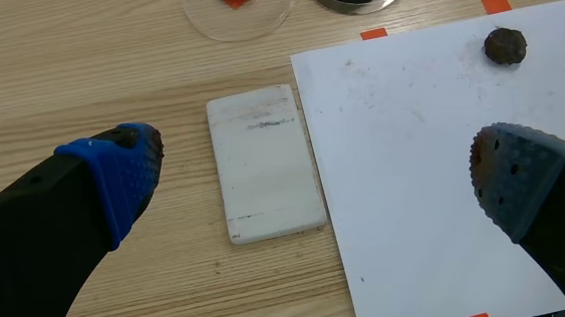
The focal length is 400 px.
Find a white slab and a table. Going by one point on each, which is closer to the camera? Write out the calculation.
White slab: pixel (265, 161), depth ≈ 26.3 cm
Table: pixel (80, 18), depth ≈ 32.4 cm
Compare the depths: 26.3 < 32.4
Answer: white slab
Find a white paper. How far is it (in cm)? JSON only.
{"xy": [410, 159], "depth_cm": 26.8}
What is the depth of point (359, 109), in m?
0.28
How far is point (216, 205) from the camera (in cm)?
26.5
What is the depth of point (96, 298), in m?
0.25
